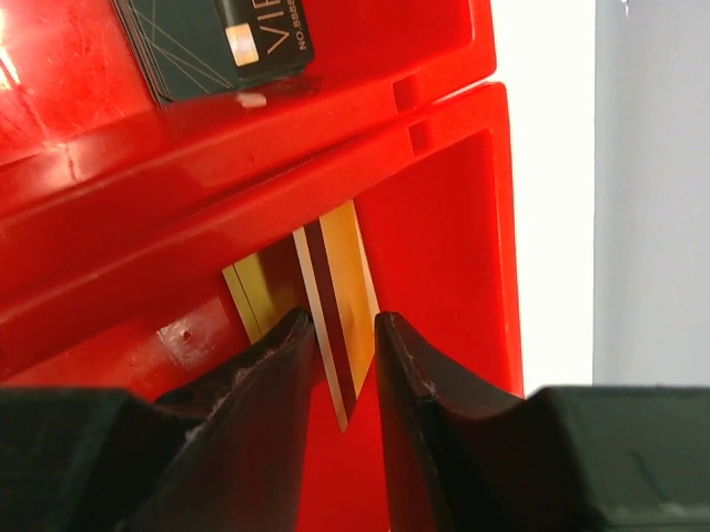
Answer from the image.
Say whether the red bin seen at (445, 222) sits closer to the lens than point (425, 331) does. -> yes
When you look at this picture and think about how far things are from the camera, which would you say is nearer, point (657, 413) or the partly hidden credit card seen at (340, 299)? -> Point (657, 413) is closer.
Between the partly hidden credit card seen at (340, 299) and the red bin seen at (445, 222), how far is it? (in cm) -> Around 4.3 centimetres.
